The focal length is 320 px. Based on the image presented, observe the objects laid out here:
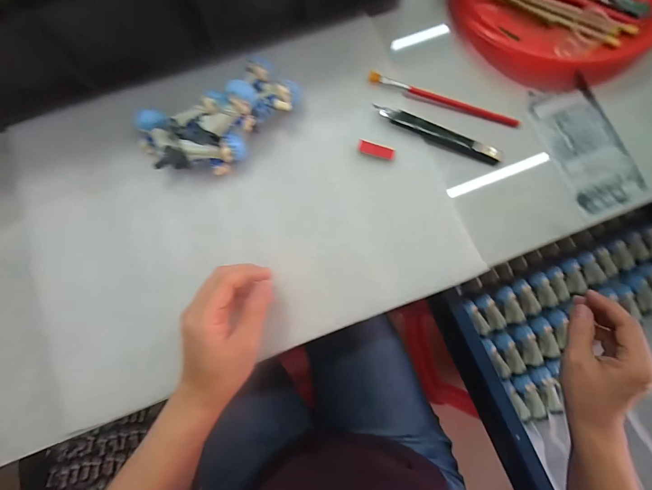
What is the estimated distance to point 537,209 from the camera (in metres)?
0.328

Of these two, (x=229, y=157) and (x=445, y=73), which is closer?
(x=229, y=157)

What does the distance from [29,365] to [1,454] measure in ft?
0.240

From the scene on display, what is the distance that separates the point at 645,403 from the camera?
0.477 metres

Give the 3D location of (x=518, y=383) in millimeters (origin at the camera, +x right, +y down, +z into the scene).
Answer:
(287, 206, 482)

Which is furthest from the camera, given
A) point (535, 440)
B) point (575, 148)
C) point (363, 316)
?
point (535, 440)

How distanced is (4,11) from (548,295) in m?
0.693

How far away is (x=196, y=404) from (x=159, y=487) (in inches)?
2.45

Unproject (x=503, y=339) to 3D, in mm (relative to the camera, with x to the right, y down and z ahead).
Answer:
(272, 145, 496)

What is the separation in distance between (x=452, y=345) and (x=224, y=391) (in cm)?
38.6

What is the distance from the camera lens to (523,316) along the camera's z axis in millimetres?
490

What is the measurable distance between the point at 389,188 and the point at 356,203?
3.8 centimetres

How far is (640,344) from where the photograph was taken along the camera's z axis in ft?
0.913

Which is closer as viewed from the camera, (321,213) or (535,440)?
(321,213)

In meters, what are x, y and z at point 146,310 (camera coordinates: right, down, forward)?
(-0.171, 0.062, 0.309)

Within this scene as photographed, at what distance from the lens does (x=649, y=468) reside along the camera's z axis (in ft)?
1.557

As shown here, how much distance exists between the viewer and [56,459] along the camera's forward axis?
0.913m

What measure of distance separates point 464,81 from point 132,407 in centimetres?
47.1

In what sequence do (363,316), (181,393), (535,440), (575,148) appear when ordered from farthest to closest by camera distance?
(535,440), (575,148), (363,316), (181,393)

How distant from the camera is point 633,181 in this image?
1.106 feet

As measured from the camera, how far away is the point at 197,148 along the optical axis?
0.304 m

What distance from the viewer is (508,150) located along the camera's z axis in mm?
345

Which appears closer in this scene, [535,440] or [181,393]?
[181,393]
